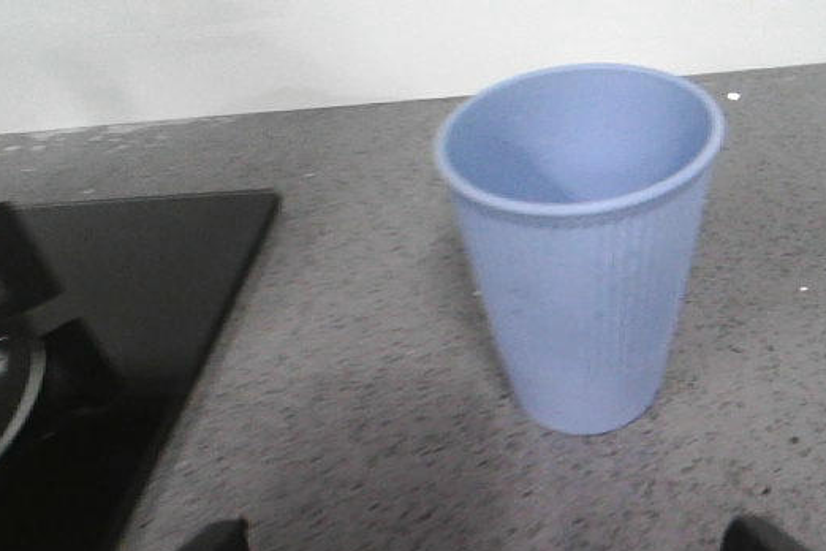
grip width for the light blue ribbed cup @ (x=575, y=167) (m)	0.069
